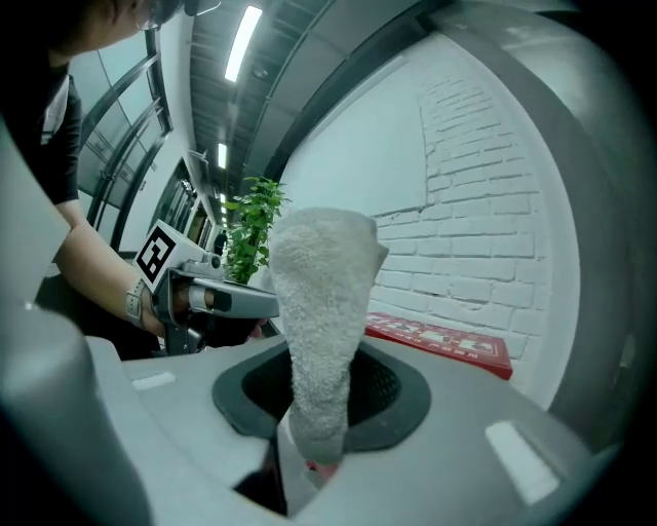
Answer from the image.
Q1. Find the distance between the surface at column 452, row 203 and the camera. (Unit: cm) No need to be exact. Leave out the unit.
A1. 43

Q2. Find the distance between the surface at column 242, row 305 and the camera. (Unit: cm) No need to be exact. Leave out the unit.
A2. 14

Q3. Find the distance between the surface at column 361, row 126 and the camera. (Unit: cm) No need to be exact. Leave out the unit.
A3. 99

